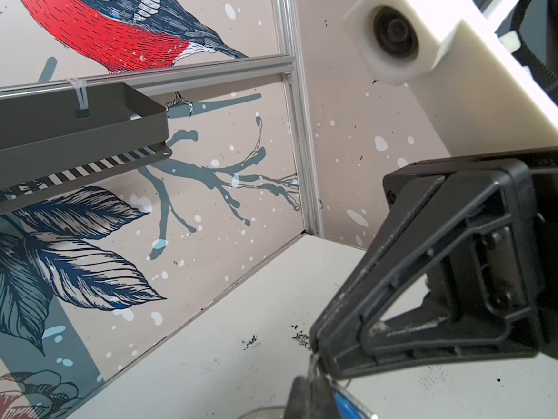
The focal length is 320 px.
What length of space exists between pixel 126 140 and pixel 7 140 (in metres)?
0.142

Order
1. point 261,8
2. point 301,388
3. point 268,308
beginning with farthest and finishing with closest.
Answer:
1. point 261,8
2. point 268,308
3. point 301,388

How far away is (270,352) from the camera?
1.777ft

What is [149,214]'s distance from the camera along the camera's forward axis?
0.611m

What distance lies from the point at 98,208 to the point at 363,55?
54.1 cm

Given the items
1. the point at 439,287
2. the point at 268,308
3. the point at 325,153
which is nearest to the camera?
the point at 439,287

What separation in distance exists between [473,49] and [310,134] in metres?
0.738

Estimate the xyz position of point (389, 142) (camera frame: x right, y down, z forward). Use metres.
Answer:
(0.241, -0.135, 0.671)

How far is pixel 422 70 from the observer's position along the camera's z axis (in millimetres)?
103

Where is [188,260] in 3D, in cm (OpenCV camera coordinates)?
(-18.2, 9.7, 68.0)

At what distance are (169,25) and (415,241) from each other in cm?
62.0

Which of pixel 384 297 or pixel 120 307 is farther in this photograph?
pixel 120 307

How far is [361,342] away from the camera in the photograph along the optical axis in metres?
0.101

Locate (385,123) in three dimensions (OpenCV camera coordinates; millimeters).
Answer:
(227, -171, 661)

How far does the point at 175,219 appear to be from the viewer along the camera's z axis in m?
0.648

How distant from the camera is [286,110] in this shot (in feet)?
2.659

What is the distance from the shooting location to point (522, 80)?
10.0 centimetres

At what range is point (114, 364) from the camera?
59.5 centimetres

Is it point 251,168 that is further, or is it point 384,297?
point 251,168

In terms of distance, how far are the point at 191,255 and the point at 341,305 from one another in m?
0.614

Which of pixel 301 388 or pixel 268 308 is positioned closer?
pixel 301 388

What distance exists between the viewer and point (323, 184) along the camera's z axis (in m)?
0.864

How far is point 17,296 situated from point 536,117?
616mm
